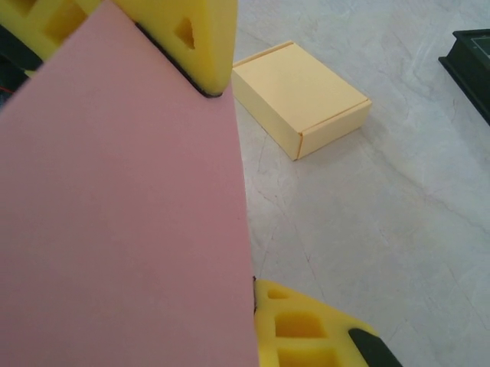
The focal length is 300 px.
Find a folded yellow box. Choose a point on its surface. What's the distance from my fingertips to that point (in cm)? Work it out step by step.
Where the fingertips would meet: pixel (246, 297), depth ~ 9.3 cm
Folded yellow box: pixel (300, 95), depth ~ 35.3 cm
Ahead = object depth - fingertip depth = 35.3 - 9.3 = 26.0 cm
Right of the fingertips ~ 6.8 cm
Down from the fingertips ~ -14.0 cm
Distance = sqrt(ahead**2 + right**2 + down**2) = sqrt(26.0**2 + 6.8**2 + (-14.0)**2) = 30.3 cm
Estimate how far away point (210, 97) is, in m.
0.074
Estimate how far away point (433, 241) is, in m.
0.289
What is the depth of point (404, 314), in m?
0.253
